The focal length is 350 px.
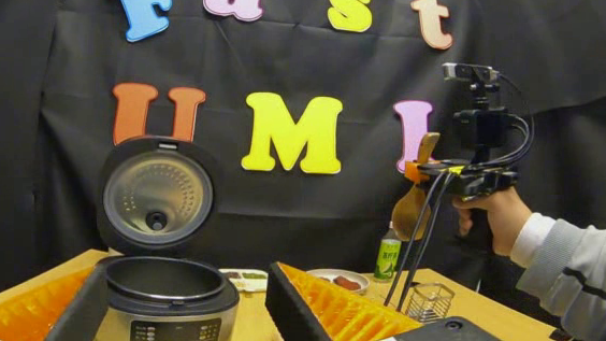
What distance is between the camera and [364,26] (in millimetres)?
1170

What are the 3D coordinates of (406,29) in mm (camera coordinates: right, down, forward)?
(435, -579, 1188)

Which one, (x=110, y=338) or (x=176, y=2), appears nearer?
(x=110, y=338)

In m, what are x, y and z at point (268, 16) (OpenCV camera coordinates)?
(-0.099, -0.614, 1.104)

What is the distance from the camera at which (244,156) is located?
108.8 centimetres

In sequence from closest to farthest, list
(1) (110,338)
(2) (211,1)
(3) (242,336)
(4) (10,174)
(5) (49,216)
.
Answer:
(1) (110,338), (3) (242,336), (4) (10,174), (5) (49,216), (2) (211,1)

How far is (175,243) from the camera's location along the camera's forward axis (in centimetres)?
57.4

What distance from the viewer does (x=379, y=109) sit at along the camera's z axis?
1.176 meters

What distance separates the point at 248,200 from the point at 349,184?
1.121ft

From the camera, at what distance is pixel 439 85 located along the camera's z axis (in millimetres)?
1185

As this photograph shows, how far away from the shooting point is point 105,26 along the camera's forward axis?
97.6cm

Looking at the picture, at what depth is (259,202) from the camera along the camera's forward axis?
3.584 ft

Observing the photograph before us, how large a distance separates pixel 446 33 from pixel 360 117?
0.569 meters

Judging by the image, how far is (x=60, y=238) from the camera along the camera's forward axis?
942 mm

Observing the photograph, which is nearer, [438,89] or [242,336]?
[242,336]

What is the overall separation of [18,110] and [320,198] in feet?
3.426

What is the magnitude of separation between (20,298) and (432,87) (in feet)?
4.275

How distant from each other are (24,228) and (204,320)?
2.892 feet

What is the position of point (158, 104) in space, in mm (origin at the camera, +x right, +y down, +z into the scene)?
(-469, -241, 1029)

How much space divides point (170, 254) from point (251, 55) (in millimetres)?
808

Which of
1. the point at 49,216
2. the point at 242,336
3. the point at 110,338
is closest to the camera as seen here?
the point at 110,338

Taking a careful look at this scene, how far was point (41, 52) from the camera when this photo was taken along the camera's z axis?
833 millimetres
